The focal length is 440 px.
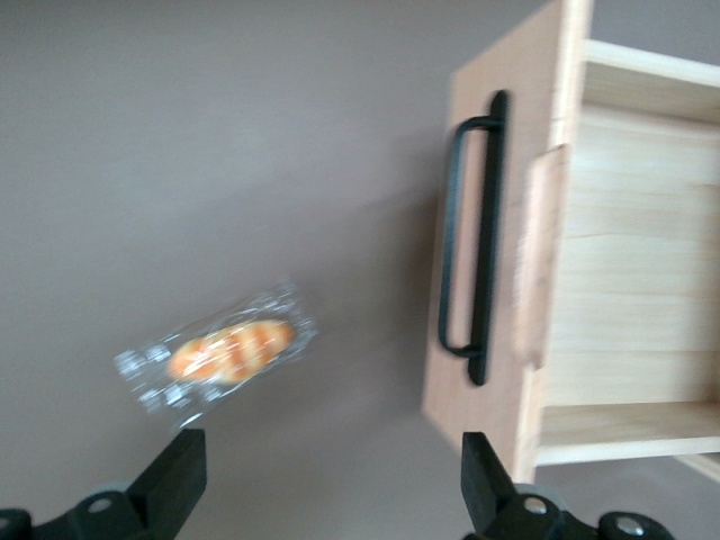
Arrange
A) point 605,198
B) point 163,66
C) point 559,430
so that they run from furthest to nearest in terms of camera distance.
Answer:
point 163,66 → point 605,198 → point 559,430

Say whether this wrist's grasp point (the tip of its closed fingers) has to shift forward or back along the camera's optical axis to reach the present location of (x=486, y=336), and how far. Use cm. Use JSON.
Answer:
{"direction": "forward", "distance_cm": 13.6}

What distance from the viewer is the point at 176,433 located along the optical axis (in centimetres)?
49.5

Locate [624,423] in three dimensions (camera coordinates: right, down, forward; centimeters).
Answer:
(22.7, 12.8, 37.5)

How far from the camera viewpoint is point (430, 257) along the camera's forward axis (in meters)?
0.554

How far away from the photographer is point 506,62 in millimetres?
296

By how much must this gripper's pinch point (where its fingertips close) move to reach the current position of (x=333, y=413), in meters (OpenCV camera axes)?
(-0.025, 0.118, 0.377)

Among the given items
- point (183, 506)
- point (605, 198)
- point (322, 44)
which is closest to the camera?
point (183, 506)

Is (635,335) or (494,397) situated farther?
(635,335)

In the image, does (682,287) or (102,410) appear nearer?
(682,287)

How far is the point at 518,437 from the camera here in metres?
0.257

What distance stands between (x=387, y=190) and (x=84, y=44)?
346mm

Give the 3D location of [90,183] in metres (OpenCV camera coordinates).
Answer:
(-0.282, -0.095, 0.448)

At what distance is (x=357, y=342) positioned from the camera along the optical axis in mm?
541

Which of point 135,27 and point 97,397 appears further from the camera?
point 97,397

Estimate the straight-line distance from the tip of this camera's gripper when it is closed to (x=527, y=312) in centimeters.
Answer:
14.9

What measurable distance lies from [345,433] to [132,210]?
1.176ft

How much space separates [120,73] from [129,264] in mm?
196

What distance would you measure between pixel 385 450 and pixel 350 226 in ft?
0.954

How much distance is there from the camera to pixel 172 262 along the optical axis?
1.565 feet

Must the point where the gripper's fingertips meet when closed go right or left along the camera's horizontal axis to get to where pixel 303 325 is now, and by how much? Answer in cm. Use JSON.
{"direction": "left", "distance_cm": 5.9}

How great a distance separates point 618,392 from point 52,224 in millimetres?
592

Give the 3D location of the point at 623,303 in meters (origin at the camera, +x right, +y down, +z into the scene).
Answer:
(0.249, 0.026, 0.414)

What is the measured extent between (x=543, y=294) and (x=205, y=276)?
0.367m

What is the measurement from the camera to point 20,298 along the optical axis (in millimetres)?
444

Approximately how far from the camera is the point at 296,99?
0.488 m

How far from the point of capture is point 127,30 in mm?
440
